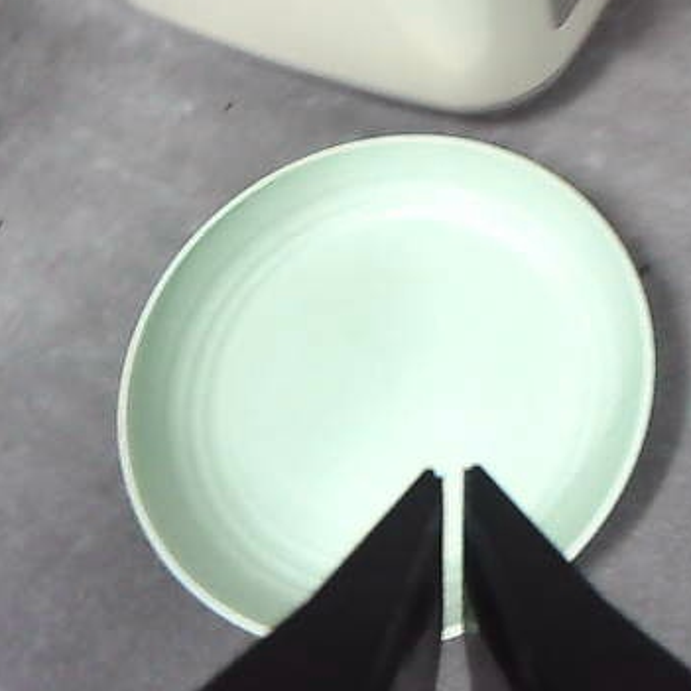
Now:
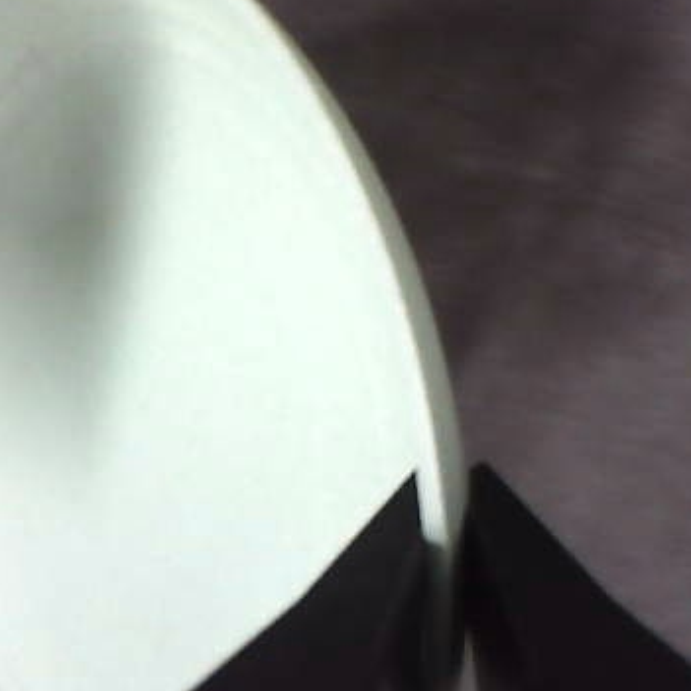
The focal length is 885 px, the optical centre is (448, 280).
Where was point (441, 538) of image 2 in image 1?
moved
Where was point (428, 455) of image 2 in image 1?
moved
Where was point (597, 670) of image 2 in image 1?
on the gripper
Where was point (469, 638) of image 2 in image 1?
on the gripper
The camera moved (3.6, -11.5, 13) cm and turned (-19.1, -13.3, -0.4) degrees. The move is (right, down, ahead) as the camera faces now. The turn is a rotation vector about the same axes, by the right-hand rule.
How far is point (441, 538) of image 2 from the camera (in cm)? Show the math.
In image 1: it moved, so can't triangulate
Depth ≈ 9.9 cm
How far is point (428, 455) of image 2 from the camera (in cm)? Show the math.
In image 1: it moved, so can't triangulate
Depth ≈ 9.9 cm
